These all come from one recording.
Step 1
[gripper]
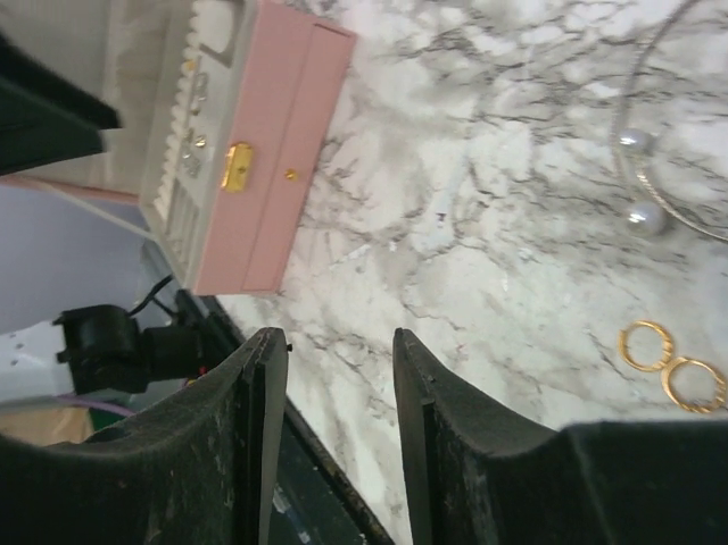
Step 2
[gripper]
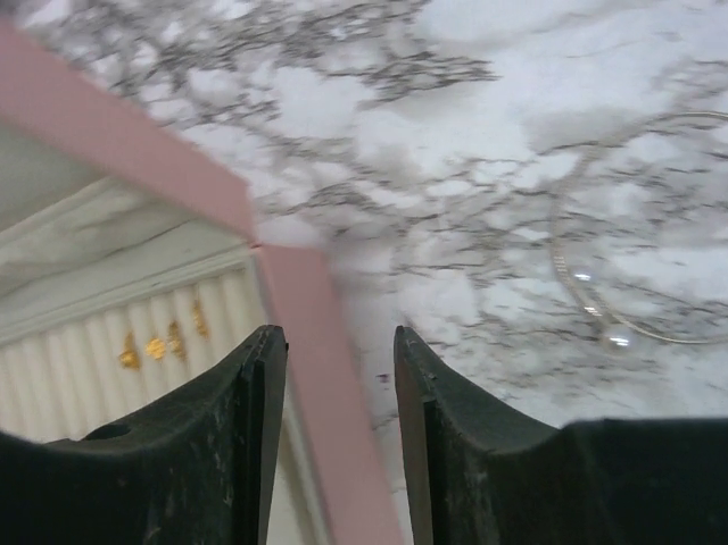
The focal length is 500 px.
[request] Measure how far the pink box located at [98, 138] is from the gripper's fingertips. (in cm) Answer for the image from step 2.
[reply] 8.7 cm.
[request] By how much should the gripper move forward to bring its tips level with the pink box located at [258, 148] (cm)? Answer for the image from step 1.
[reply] 22.6 cm.
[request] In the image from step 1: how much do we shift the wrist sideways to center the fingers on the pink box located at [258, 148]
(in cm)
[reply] Left by 6.6 cm.
